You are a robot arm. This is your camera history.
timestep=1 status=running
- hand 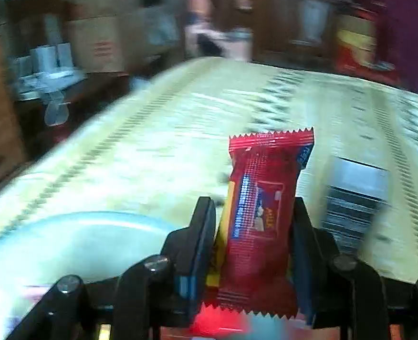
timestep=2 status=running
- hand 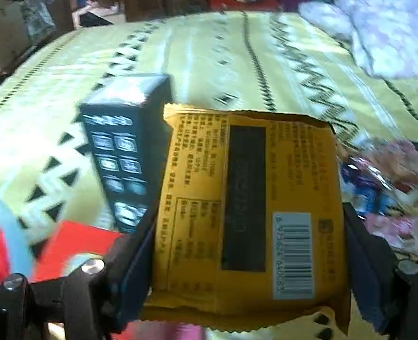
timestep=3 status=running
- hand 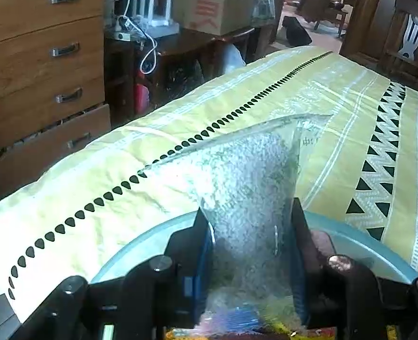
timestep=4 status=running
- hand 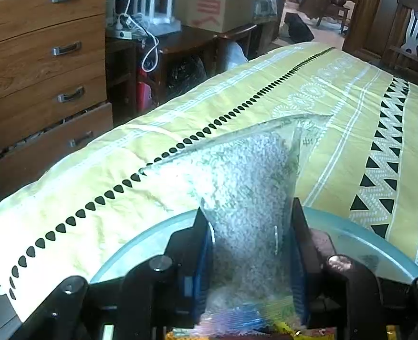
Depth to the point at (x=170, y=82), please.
About 1.305 metres.
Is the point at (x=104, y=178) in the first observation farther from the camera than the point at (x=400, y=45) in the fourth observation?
No.
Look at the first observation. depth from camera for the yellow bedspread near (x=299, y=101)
About 0.920 metres.
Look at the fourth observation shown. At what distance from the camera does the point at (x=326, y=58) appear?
About 1.001 metres.
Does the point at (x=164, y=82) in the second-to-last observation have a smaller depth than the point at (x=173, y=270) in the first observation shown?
No.
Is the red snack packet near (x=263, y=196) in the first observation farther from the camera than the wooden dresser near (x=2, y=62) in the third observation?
No.
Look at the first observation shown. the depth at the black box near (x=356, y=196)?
About 0.292 metres.
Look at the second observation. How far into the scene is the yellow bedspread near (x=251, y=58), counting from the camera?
About 0.759 metres.
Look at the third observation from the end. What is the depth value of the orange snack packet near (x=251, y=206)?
About 0.099 metres.
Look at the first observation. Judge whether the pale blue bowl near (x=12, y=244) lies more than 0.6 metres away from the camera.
No.
